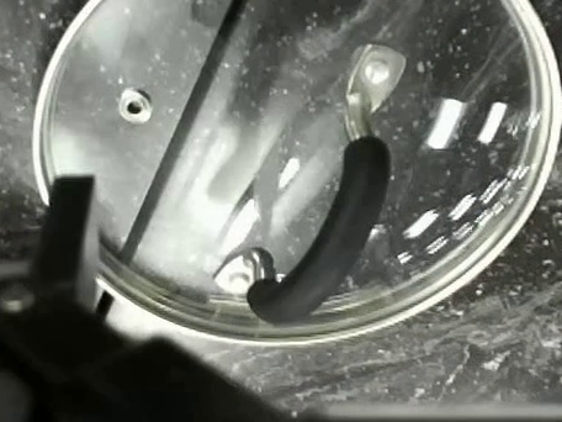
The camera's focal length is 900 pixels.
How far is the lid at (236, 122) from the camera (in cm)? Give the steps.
Actual span: about 17.2 cm
Endpoints: (36, 122), (558, 122)
Span in pixels = 558 - 36 = 522 px
Depth = focal length * actual span / span in pixels = 900 * 17.2 / 522 = 29.7 cm
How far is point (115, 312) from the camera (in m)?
0.344
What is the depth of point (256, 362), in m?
0.358
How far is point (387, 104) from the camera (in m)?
0.298
